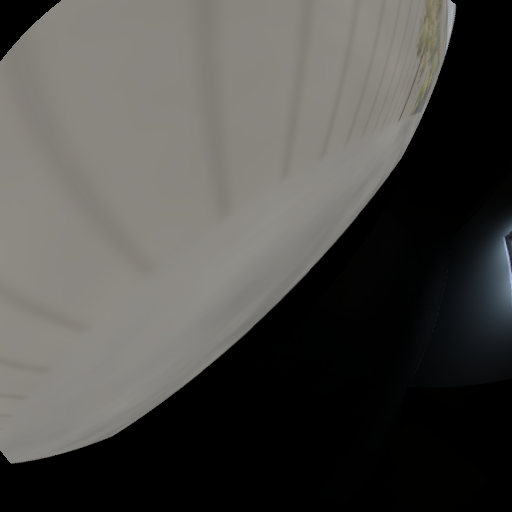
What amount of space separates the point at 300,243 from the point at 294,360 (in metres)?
1.063

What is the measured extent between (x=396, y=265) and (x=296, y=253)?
1723mm

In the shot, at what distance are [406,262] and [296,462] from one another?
2372mm

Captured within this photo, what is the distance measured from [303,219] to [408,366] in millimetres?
1922

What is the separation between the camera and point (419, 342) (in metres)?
1.371

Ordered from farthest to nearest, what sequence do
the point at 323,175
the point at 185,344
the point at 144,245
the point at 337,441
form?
the point at 337,441
the point at 185,344
the point at 323,175
the point at 144,245

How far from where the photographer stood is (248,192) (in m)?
0.292

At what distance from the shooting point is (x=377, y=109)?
16.73 inches

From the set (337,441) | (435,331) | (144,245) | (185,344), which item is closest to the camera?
(144,245)

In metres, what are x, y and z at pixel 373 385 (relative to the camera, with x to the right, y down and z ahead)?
(1.035, 1.141, 1.216)

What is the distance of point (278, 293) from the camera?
1.313m

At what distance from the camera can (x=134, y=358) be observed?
36.0cm

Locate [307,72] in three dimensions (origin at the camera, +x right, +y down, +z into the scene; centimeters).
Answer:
(7.1, -25.3, 17.5)

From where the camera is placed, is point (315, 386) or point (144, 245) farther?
point (315, 386)

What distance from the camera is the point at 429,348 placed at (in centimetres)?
126.2

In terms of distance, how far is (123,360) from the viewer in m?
0.325

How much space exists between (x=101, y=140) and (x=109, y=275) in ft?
0.504

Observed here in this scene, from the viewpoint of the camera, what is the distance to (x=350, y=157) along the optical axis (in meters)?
0.540

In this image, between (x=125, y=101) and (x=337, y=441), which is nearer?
(x=125, y=101)

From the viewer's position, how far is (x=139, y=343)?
33.7 centimetres

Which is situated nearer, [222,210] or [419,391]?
[222,210]

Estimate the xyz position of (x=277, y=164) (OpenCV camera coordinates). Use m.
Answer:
(0.035, -0.151, 0.294)

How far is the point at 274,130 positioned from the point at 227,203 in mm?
126
